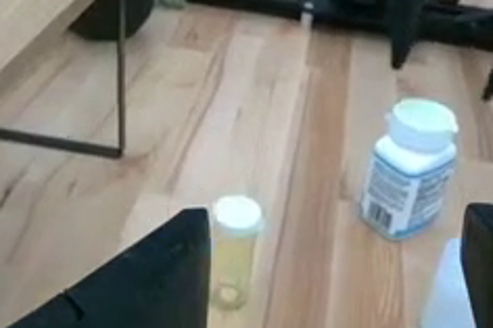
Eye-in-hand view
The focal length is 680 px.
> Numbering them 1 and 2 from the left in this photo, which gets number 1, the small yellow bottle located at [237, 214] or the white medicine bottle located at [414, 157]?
The small yellow bottle
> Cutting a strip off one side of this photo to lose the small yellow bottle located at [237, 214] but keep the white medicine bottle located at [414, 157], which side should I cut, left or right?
Left
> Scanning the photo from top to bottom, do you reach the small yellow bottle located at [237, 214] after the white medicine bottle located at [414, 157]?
Yes
